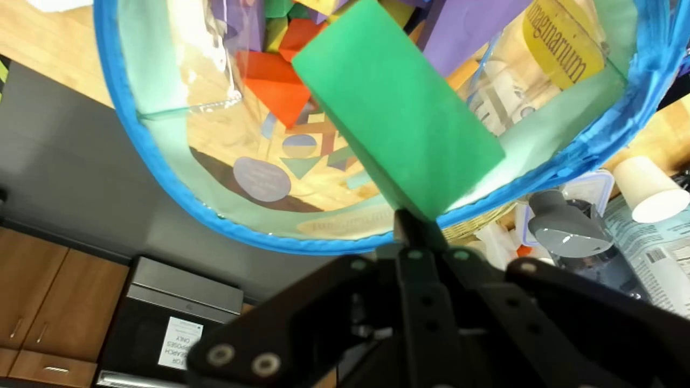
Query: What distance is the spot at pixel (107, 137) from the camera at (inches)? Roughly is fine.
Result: It's about 68 inches away.
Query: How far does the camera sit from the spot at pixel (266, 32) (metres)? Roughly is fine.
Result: Maybe 0.37 metres.
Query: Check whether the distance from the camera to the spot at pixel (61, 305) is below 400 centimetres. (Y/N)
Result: Y
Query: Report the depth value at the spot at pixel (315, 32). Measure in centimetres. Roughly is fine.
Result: Roughly 36 centimetres.
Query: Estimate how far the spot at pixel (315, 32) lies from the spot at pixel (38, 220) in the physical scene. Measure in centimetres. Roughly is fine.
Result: It's about 240 centimetres.
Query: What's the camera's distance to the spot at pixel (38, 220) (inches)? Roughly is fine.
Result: About 83 inches from the camera.
